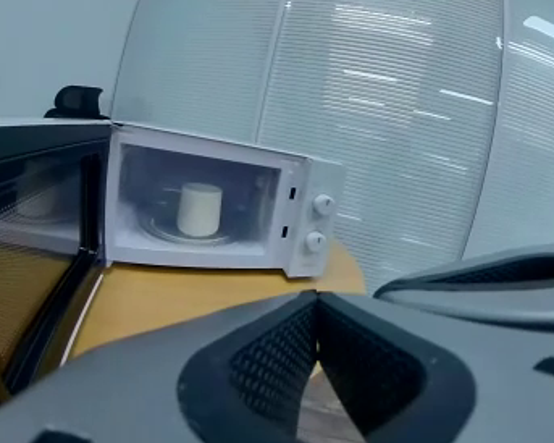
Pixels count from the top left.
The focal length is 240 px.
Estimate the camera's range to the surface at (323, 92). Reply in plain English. From the viewpoint of this photo, the surface at (323, 92) is 1.009 m away.
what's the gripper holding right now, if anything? nothing
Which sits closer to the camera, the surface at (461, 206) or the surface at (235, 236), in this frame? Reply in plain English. Of the surface at (235, 236) and the surface at (461, 206), the one nearer the lens is the surface at (235, 236).
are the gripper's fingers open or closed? they look closed, with the tips together
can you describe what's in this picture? a white microwave with its door open sits on a light wooden table with a white cup-like object inside, seen past a gripper in front of a glass wall with blinds.
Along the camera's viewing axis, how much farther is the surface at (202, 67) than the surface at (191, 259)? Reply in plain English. The camera's distance to the surface at (202, 67) is greater than its distance to the surface at (191, 259) by 0.717 m.
